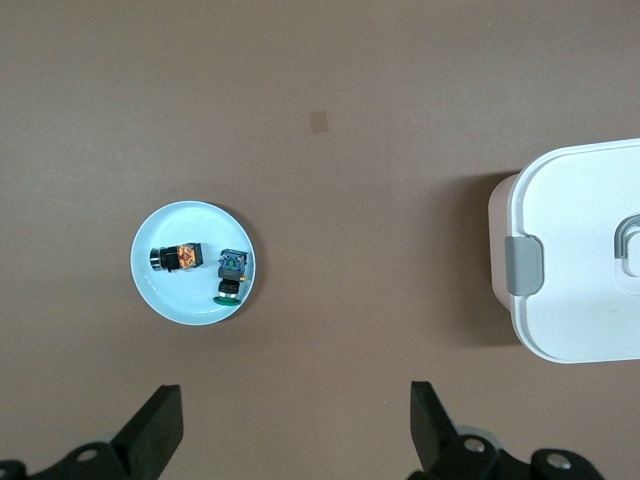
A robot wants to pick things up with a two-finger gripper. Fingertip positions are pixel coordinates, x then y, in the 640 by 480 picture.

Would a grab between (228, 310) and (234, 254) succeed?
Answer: No

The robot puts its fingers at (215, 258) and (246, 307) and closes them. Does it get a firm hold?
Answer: Yes

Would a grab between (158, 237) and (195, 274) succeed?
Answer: Yes

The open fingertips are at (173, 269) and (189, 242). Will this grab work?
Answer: No

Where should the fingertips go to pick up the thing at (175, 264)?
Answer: [[175, 238], [183, 274]]

